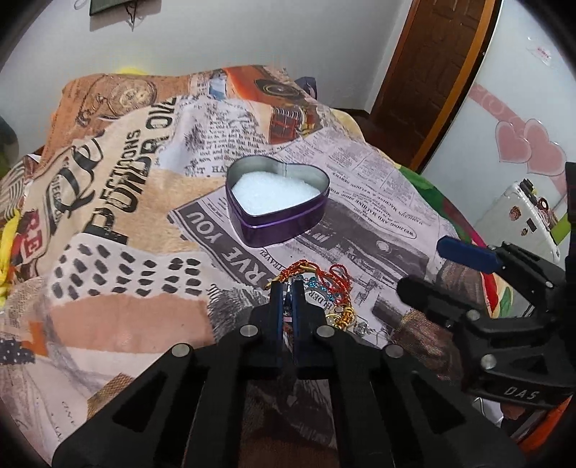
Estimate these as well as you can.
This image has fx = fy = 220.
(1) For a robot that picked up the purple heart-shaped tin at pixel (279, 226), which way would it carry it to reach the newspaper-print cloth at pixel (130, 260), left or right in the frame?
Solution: Left
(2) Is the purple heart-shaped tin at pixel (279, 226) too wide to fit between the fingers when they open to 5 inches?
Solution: No
